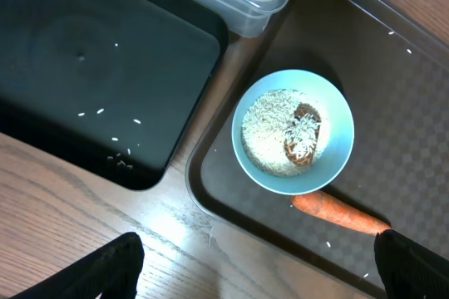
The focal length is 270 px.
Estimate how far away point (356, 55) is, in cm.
31.1
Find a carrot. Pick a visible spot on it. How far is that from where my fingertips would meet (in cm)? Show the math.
Where the fingertips would meet: pixel (257, 245), depth ≈ 9.5 cm
Carrot: pixel (318, 203), depth ≈ 28.4 cm
Forward = object depth − fingertip depth = 28.4 − 9.5 = 18.9 cm
Right of the fingertips ≈ 6.2 cm
Down from the fingertips ≈ 2.3 cm
Straight-line distance = √(forward² + right² + down²) = √(18.9² + 6.2² + 2.3²) = 20.0 cm
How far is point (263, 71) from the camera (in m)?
0.300
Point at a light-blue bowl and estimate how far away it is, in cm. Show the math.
Location: (299, 80)
Edge pixels: (293, 70), (293, 194)
Span in the image = 194 − 70 = 124 px
Actual span ≈ 12.5 cm
Depth = focal length × actual span ÷ span in the image = 270 × 12.5 ÷ 124 = 27.2 cm
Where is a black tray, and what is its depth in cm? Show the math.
Location: (432, 174)
Edge pixels: (319, 269), (437, 40)
Span in the image = √((437 − 319)² + (269 − 40)²) = 258 px
Actual span ≈ 30.8 cm
Depth = focal length × actual span ÷ span in the image = 270 × 30.8 ÷ 258 = 32.2 cm
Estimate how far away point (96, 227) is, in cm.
29.0
